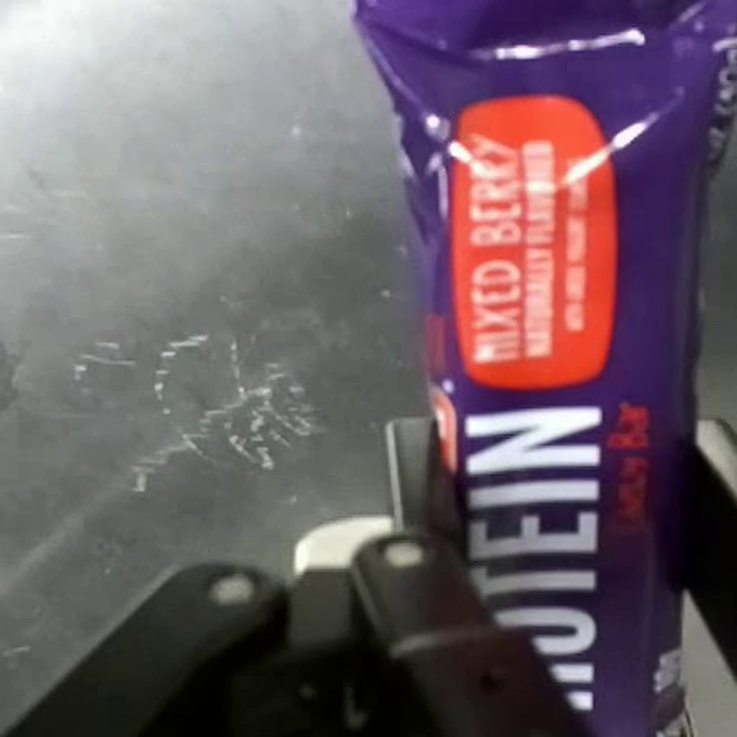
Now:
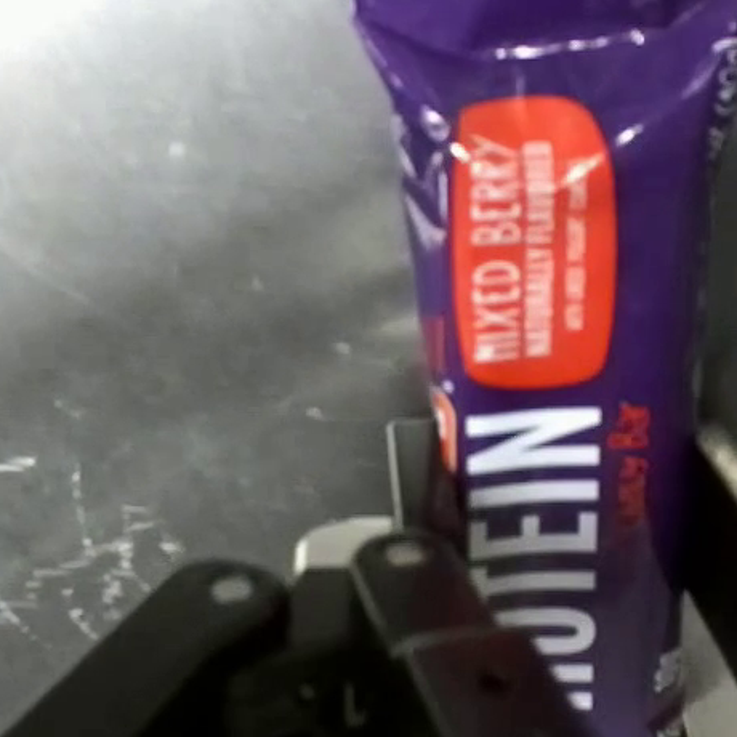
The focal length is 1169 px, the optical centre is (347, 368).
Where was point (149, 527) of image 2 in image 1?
[282, 376]
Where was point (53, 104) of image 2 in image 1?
[218, 107]
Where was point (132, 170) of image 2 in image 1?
[268, 145]
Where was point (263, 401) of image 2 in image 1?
[354, 288]
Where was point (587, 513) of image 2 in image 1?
moved
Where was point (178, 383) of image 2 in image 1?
[299, 280]
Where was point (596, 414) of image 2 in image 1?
moved
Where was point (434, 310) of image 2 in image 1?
on the gripper
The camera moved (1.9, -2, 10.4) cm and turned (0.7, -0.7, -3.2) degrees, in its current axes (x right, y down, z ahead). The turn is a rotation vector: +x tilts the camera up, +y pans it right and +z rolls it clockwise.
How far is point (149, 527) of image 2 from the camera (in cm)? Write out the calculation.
Match in image 1: (282, 376)
Lens distortion: small
Corrected for the turn = (282, 376) rotated by (-0.7, 0.7, 3.2) degrees = (296, 387)
Parallax in x = 296 - 149 = 147 px
Pixels from centre = 296 - 347 = -51 px
Depth = (focal length * move right - pixels from centre * move ahead) / parallax = (1169 * 1.9 - (-51) * 10.4) / 147 = (2221.1 - (-530.4)) / 147 = 2751.5 / 147 = 18.7 cm
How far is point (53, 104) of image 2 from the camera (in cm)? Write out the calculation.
Match in image 1: (218, 107)
Lens distortion: small
Corrected for the turn = (218, 107) rotated by (-0.7, 0.7, 3.2) degrees = (247, 116)
Parallax in x = 247 - 53 = 194 px
Pixels from centre = 247 - 347 = -100 px
Depth = (focal length * move right - pixels from centre * move ahead) / parallax = (1169 * 1.9 - (-100) * 10.4) / 194 = (2221.1 - (-1040)) / 194 = 3261.1 / 194 = 16.8 cm
